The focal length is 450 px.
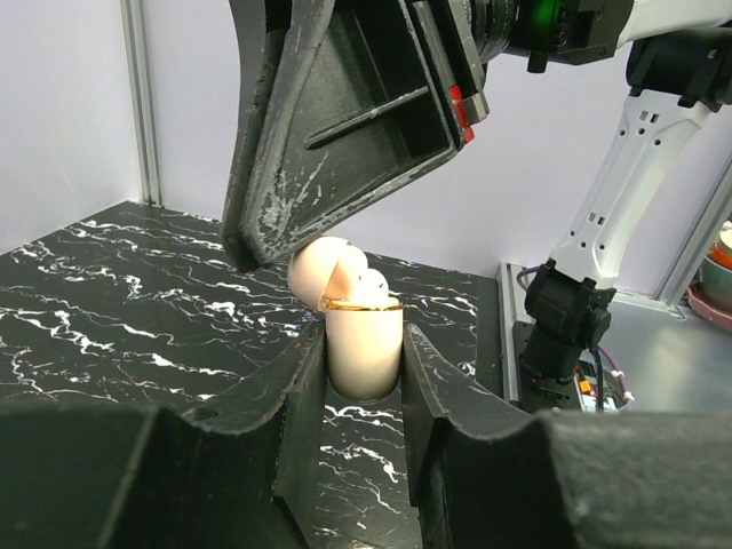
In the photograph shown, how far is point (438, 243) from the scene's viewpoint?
0.861 m

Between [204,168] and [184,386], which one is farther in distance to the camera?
[204,168]

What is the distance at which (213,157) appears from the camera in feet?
2.869

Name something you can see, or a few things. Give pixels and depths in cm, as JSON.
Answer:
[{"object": "lid", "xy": [311, 269], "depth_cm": 12.3}, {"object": "charging case", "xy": [364, 349], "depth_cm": 12.0}]

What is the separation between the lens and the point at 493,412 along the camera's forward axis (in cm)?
7.7

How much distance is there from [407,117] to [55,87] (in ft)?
2.492

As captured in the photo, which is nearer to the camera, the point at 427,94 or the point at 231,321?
the point at 427,94

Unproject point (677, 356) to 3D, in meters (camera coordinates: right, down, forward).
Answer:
(0.455, 0.114, 0.648)

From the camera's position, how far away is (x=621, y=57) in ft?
2.193

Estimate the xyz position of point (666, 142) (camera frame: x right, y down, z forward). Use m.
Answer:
(0.279, -0.128, 0.412)

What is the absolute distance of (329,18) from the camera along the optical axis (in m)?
0.124

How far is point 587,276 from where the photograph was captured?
470 millimetres

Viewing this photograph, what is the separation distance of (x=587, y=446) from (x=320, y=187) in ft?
0.346

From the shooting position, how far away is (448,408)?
0.079 metres

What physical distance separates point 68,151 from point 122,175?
135 mm

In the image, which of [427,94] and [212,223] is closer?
[427,94]

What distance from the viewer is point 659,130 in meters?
0.411

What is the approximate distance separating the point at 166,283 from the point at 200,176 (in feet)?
1.103
